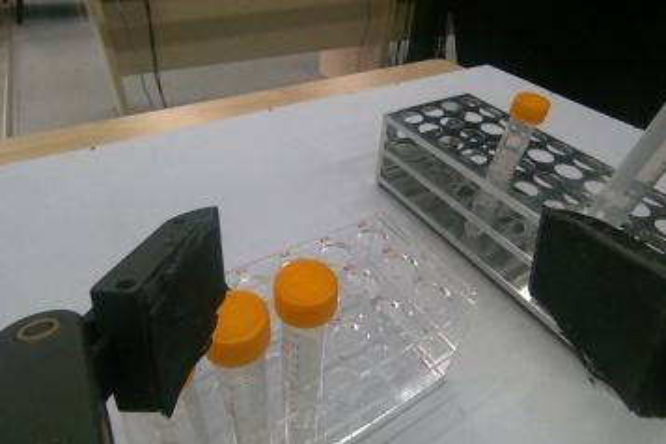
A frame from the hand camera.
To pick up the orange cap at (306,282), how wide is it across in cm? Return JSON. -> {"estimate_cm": 1.9}
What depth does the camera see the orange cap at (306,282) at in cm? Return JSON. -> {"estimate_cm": 12.9}
